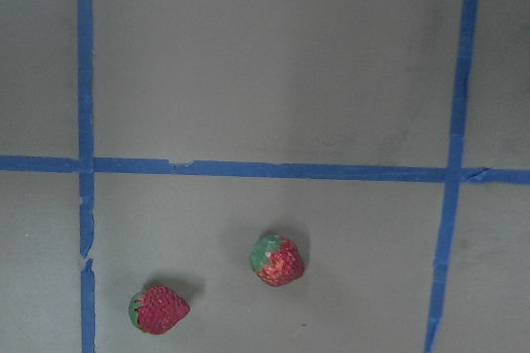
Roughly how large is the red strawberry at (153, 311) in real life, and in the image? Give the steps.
Physical size ≈ 3.1 cm
Edges: (138, 327), (174, 291)
Size in the image = √((174 − 138)² + (327 − 291)²) = 51 px
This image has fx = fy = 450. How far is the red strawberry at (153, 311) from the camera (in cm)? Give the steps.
Distance = focal length × physical size / size in the image = 450 × 3.1 / 51 = 27.4 cm
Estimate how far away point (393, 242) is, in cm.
30.6
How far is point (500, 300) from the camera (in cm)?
31.4
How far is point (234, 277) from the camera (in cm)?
31.0
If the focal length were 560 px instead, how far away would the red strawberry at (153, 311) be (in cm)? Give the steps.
Distance = focal length × physical size / size in the image = 560 × 3.1 / 51 = 34.0 cm
